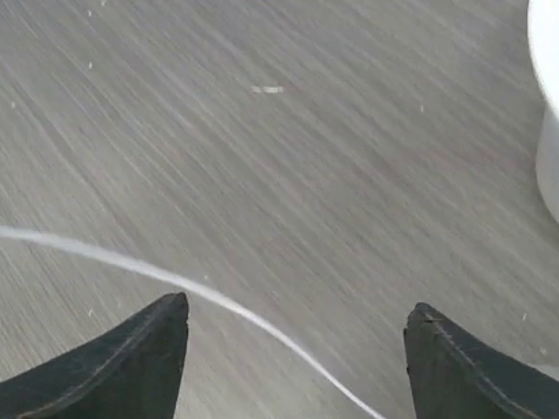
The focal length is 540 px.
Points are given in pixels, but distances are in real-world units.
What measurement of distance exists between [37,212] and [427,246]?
28.8cm

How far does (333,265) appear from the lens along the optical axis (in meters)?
0.341

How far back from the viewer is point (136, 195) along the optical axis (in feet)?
1.305

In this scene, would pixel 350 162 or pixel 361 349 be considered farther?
pixel 350 162

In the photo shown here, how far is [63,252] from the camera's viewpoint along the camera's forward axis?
39.5cm

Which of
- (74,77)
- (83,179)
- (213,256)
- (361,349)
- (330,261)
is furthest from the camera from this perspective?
(74,77)

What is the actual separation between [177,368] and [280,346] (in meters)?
0.196

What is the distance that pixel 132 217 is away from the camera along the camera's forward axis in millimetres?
391

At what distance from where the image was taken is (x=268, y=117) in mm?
395

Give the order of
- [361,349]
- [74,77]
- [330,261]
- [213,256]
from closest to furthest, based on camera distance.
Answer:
1. [361,349]
2. [330,261]
3. [213,256]
4. [74,77]

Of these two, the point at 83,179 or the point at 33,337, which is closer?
the point at 33,337

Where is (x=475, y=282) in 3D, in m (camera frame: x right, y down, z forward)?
(0.118, 0.044, 0.314)

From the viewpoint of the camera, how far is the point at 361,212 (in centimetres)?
34.9

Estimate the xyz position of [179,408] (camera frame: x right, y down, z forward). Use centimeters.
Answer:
(-6.2, 12.4, 33.0)

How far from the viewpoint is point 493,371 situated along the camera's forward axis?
0.090m

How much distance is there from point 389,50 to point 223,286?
0.205 m

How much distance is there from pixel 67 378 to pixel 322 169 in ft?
0.961

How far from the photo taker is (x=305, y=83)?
0.398 m

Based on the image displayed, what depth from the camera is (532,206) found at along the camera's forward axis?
32.3cm

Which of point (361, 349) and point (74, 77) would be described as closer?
point (361, 349)

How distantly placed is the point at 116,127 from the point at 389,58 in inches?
8.38

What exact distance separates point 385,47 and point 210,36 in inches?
5.47

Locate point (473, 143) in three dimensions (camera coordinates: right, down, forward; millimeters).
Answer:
(126, -43, 348)
